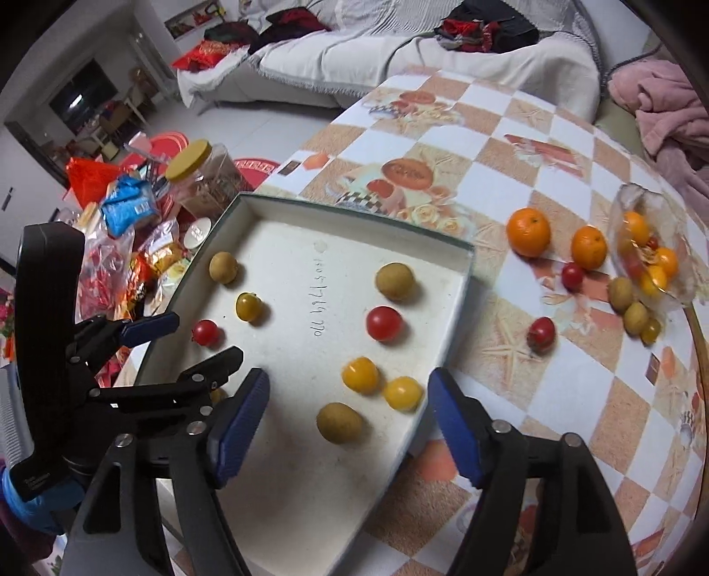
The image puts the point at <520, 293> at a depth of 175 mm.
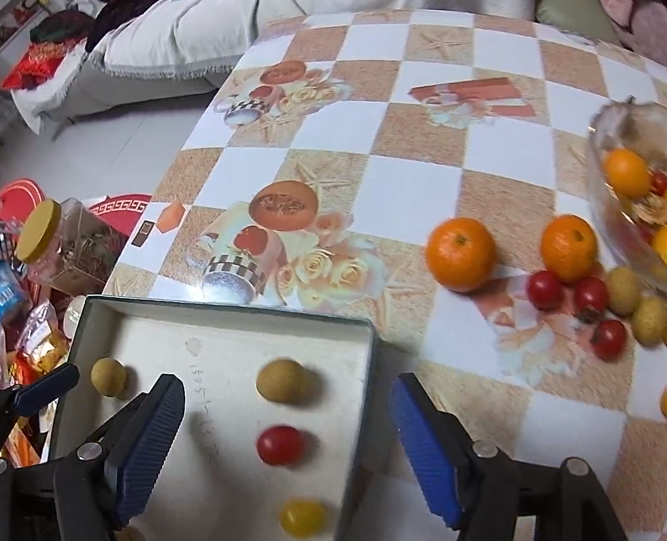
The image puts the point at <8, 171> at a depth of 2164 mm.
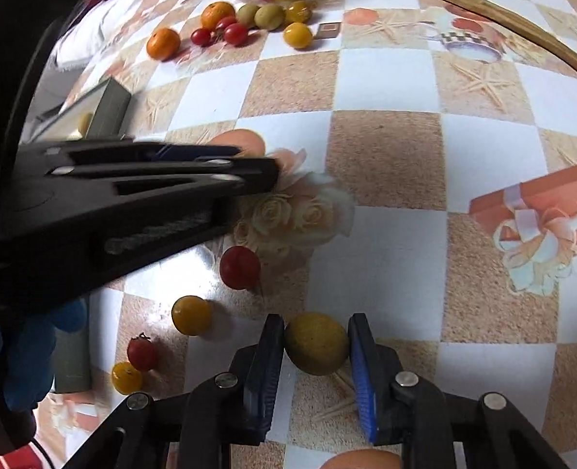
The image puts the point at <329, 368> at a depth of 105 mm.
